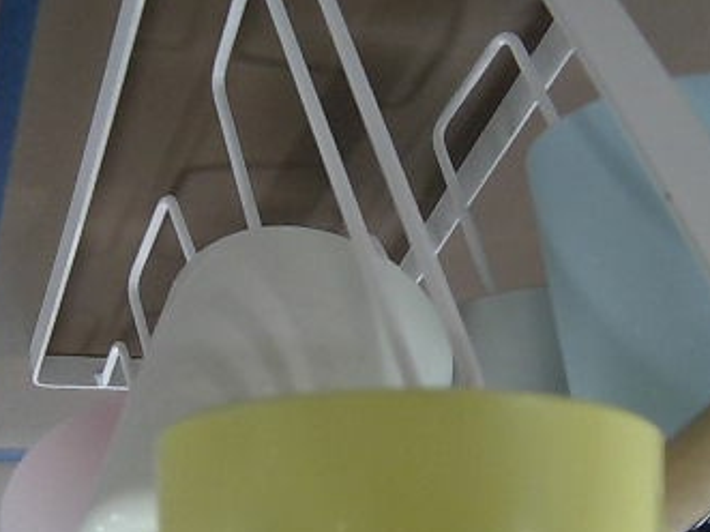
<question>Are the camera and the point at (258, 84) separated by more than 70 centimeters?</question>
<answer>No.</answer>
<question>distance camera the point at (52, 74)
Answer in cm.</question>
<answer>About 27.7 centimeters.</answer>
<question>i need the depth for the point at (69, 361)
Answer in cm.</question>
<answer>About 37.1 centimeters.</answer>
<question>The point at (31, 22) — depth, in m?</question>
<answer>About 0.263 meters.</answer>
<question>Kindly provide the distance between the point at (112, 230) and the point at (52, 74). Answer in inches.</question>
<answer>About 2.6 inches.</answer>
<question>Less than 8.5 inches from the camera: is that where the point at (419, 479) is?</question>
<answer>Yes.</answer>
